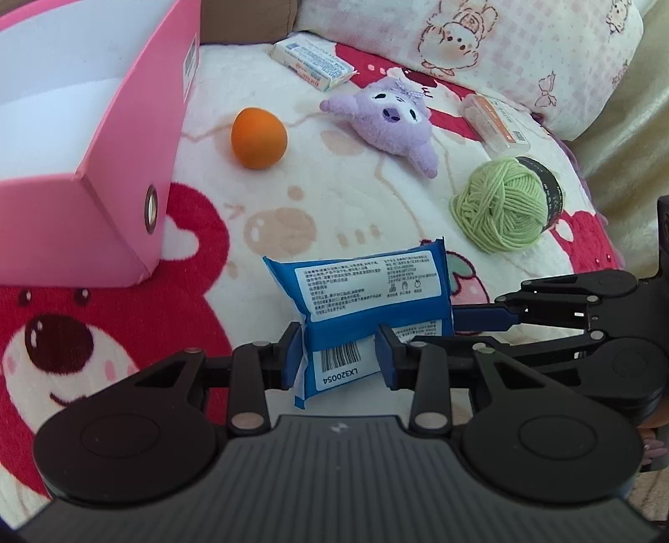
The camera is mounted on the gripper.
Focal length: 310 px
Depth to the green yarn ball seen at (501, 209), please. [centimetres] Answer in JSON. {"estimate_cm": 21.0}
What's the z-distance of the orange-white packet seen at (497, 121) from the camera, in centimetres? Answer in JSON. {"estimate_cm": 30.9}
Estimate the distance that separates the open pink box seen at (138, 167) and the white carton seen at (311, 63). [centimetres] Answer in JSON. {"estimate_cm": 21.8}
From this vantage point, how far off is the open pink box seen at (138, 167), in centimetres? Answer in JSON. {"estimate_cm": 11.0}
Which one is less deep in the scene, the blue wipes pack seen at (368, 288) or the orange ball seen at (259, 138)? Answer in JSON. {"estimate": "blue wipes pack"}
